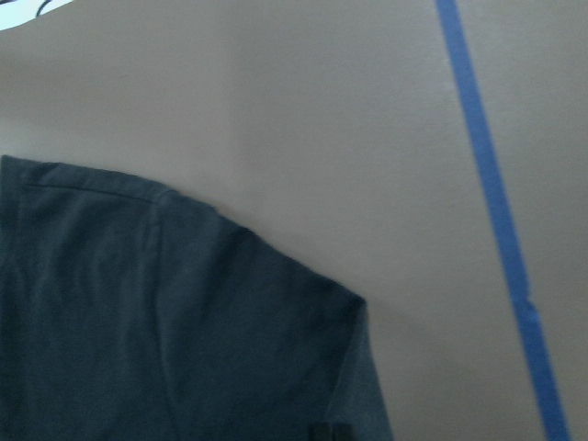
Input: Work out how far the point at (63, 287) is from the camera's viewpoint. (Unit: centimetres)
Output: Estimated at 28.4 cm.
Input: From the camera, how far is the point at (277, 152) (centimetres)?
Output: About 25.5 cm from the camera.
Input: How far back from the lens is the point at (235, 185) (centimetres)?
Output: 26.0 cm from the camera.
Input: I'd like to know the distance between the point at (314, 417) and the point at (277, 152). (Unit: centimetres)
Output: Around 14.9 cm, point to point.
